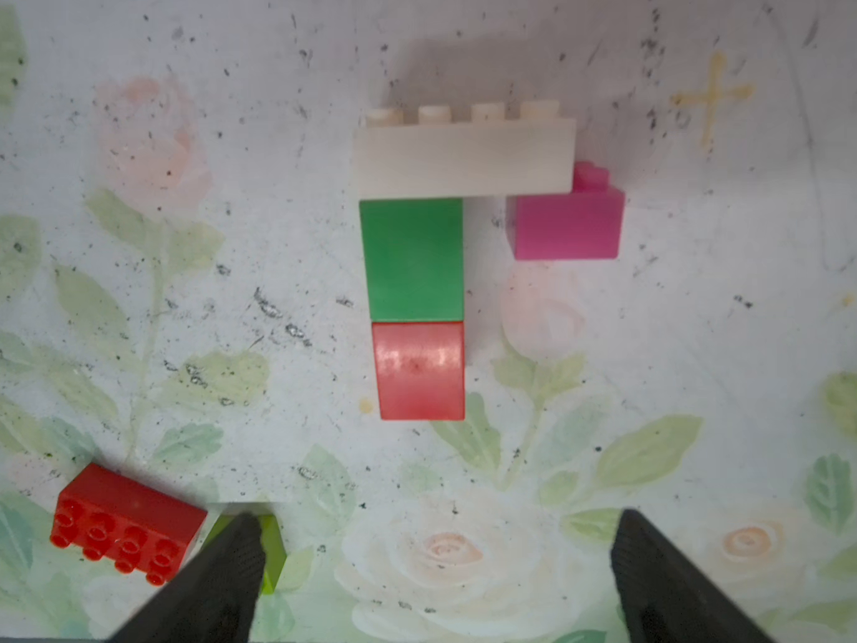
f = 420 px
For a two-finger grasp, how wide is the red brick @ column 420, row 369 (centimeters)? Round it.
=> 3 cm or so.
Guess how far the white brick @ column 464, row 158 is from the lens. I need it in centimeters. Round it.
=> Estimated at 12 cm.
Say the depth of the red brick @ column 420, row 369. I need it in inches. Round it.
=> It's roughly 6 in from the lens.
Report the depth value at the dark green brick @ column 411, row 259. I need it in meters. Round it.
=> It's about 0.13 m away.
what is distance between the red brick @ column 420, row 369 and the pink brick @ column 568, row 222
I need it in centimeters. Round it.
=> Looks like 7 cm.
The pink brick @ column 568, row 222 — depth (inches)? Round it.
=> I'd say 5 in.
